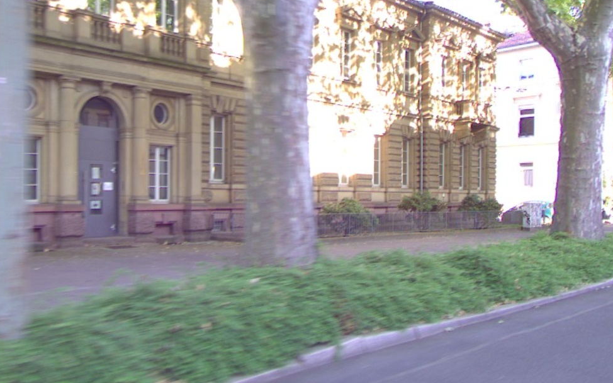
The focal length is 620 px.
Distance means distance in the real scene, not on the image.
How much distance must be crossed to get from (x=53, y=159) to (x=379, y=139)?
17312 millimetres

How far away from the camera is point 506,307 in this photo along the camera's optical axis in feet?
29.5

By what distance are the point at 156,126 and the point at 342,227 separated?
810 centimetres

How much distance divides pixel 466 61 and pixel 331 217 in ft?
52.8

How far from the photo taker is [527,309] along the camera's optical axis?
9152mm

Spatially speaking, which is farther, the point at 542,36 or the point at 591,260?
the point at 542,36

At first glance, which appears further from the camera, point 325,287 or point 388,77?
point 388,77

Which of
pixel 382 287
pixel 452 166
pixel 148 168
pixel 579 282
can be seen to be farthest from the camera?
pixel 452 166

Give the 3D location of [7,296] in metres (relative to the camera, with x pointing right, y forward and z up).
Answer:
(-4.14, 8.15, -1.42)

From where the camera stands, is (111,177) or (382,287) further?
(111,177)

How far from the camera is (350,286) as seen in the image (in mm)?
6844

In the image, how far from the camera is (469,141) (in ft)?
114

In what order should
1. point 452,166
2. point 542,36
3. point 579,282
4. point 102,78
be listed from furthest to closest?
point 452,166, point 102,78, point 542,36, point 579,282

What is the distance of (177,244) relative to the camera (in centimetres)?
1650

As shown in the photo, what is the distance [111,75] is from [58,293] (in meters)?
9.13

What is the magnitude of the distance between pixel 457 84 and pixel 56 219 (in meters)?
23.6

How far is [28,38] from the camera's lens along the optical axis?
4.32m

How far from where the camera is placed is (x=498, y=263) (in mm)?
10006

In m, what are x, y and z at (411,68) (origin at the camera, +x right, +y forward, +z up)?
(4.91, 31.32, 5.67)

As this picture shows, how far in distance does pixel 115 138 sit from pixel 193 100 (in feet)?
9.04

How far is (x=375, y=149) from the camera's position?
29.0 meters

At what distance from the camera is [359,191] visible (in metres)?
27.4

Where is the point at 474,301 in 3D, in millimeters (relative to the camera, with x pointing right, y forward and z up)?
(2150, 8693, -1394)
